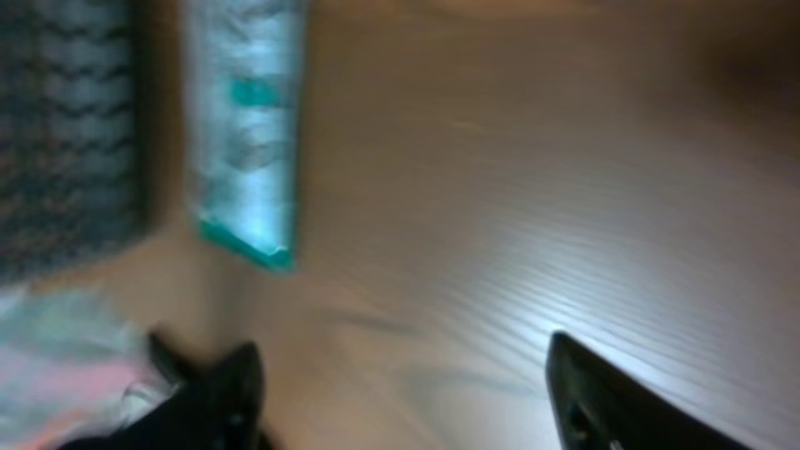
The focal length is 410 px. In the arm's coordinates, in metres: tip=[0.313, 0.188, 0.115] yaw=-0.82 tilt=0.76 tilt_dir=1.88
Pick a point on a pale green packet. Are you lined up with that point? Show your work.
Pale green packet: pixel (245, 33)
Going straight down, the gripper lands at: (573, 272)
Error right in the picture ≈ -0.238 m
Error up in the picture ≈ 0.151 m
Picture right, in the arm's axes = (cos(yaw), sin(yaw)) = (cos(-0.82), sin(-0.82)) = (0.682, -0.731)
Picture up, in the arm's axes = (-sin(yaw), cos(yaw)) = (0.731, 0.682)
Move = error right · picture right + error up · picture up = -0.238 · (0.682, -0.731) + 0.151 · (0.731, 0.682) = (-0.052, 0.277) m
Target = tip + move = (0.313, 0.188) + (-0.052, 0.277) = (0.261, 0.465) m
Length of the move = √((-0.052)² + 0.277²) = 0.282 m
Lined up (within 0.02 m)? 0.282 ≥ 0.02, so no
